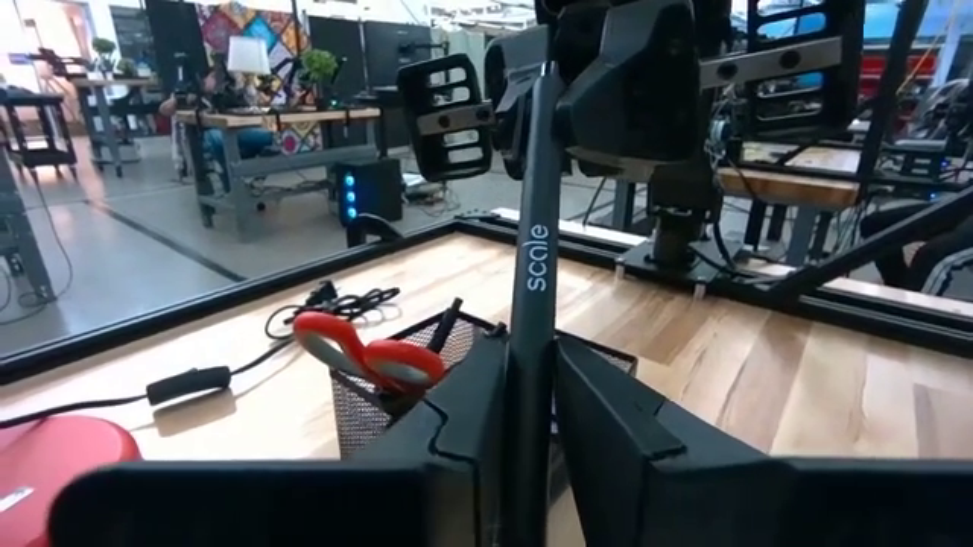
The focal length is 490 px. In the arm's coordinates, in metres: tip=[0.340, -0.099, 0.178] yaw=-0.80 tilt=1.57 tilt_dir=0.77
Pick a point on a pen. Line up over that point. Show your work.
Pen: pixel (529, 259)
Spot straight below the gripper: (535, 363)
Error right in the picture: about -0.002 m
Error up in the picture: about 0.010 m
Picture right, in the arm's axes = (cos(yaw), sin(yaw)) = (cos(-0.80), sin(-0.80)) = (0.697, -0.717)
Picture up, in the arm's axes = (-sin(yaw), cos(yaw)) = (0.717, 0.697)
Move = error right * picture right + error up * picture up = -0.002 * (0.697, -0.717) + 0.010 * (0.717, 0.697) = (0.006, 0.008) m
New position = tip + move = (0.340, -0.099) + (0.006, 0.008) = (0.346, -0.091) m
Length of the move = sqrt(0.006^2 + 0.008^2) = 0.010 m
Lined up to begin with (within 0.02 m)? 0.010 < 0.02, so yes
